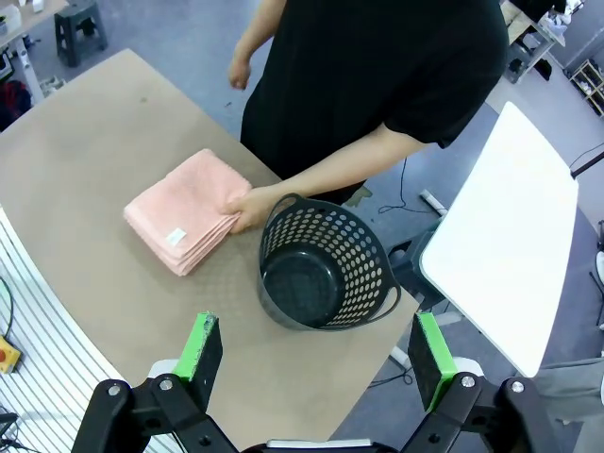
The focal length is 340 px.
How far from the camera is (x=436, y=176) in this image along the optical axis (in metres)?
2.280

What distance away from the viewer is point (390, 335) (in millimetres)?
789

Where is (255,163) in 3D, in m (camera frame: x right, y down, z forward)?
(-0.123, -0.176, 0.861)

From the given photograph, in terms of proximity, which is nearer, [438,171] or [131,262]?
[131,262]

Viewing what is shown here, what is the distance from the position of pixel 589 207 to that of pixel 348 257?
3.639m

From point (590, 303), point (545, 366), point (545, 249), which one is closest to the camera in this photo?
point (545, 249)

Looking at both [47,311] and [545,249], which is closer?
[47,311]

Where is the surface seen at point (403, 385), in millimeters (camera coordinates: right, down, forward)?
(548, 838, 1684)

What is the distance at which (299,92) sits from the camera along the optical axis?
0.678 metres

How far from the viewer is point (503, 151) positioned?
48.32 inches

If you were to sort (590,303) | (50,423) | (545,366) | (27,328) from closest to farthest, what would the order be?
(50,423)
(27,328)
(545,366)
(590,303)

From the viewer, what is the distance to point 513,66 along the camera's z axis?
10.145 ft

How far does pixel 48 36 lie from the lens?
6.051ft

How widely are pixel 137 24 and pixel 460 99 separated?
2587mm

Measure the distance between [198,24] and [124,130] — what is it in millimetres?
1979

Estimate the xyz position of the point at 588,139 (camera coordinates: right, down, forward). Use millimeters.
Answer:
(3877, -1263, 3340)

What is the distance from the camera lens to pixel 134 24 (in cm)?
207.1

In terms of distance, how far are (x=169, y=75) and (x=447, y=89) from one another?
196.9 centimetres

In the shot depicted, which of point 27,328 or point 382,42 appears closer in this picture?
point 382,42

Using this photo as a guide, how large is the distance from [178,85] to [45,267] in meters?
1.673

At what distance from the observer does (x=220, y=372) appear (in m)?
0.655

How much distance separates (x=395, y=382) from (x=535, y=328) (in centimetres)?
93.2

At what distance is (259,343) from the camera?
0.700 m
